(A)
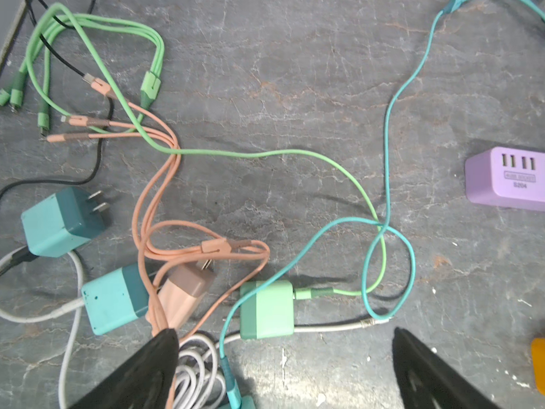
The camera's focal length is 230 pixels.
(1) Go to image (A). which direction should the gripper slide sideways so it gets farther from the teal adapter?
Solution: right
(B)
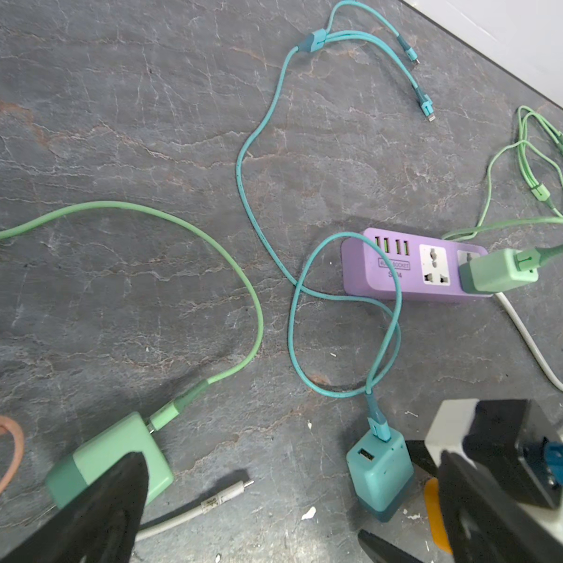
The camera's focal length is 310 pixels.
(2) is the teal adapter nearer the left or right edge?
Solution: right
